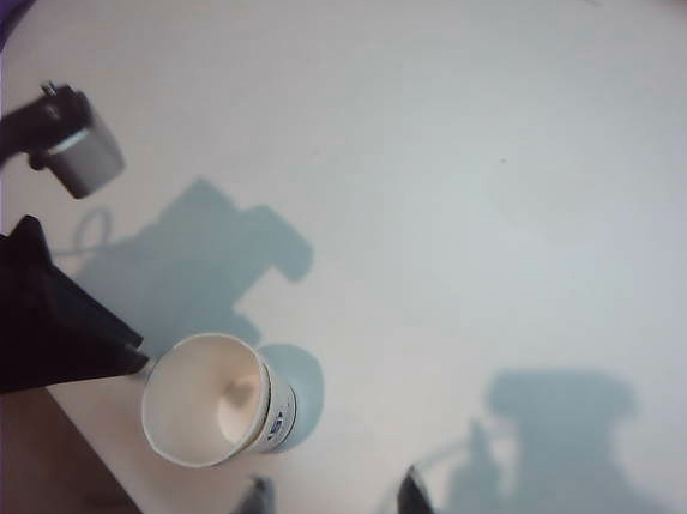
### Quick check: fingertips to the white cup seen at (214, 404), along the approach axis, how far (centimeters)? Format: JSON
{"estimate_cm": 23}

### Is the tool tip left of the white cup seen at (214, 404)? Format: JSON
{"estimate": false}

